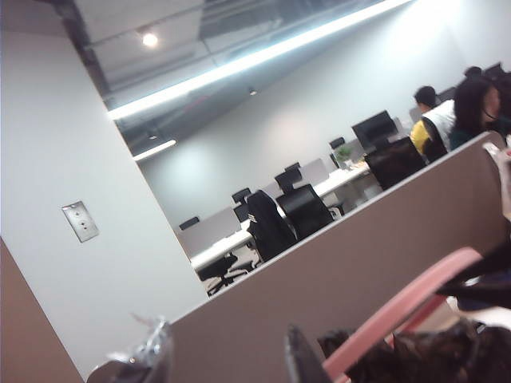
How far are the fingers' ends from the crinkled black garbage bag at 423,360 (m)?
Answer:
Roughly 0.322 m
